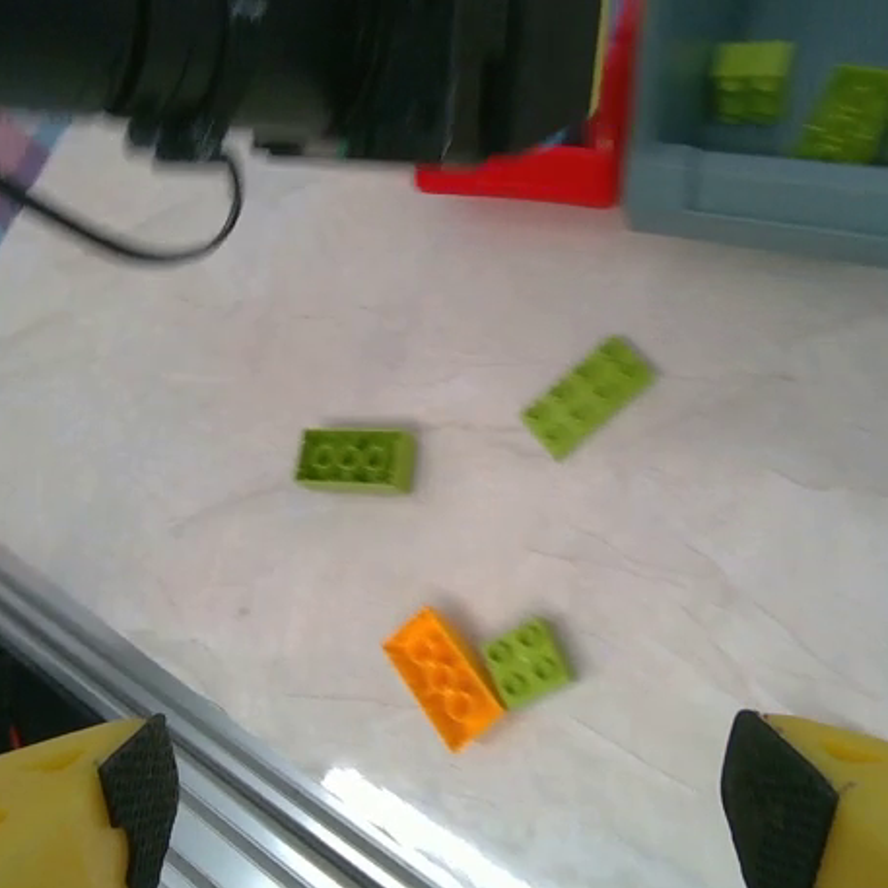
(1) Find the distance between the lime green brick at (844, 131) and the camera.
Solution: Approx. 13.9 inches.
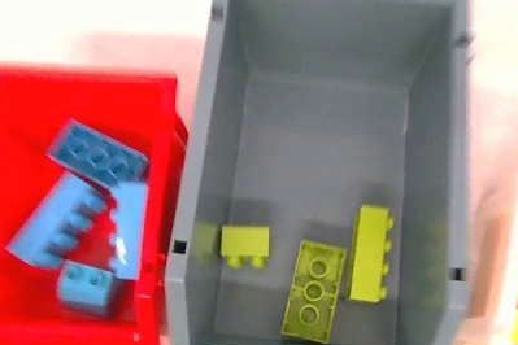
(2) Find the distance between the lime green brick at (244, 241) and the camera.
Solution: Approx. 13.4 inches.
